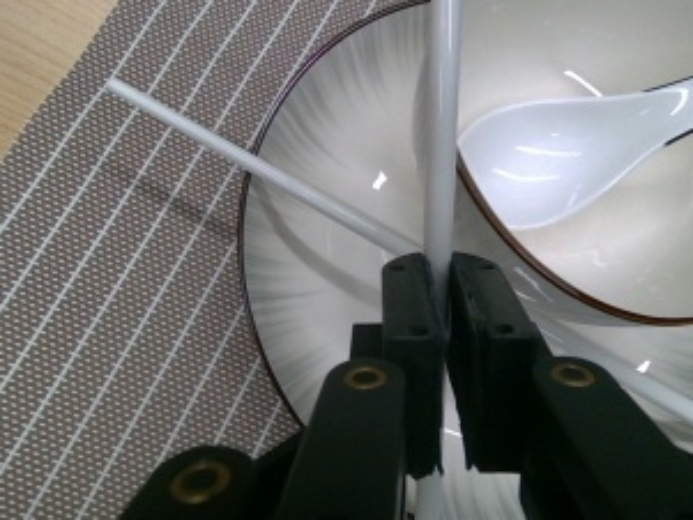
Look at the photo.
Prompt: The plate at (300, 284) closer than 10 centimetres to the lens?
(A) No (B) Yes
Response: A

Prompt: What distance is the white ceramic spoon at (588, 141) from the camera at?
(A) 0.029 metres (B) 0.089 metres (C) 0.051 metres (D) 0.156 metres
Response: D

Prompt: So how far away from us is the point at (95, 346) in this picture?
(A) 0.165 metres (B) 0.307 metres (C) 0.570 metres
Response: A

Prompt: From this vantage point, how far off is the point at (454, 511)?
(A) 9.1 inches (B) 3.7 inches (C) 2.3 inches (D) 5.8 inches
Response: D

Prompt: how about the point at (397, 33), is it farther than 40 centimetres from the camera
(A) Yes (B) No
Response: B

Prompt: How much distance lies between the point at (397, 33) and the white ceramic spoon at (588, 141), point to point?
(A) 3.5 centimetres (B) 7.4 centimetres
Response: B

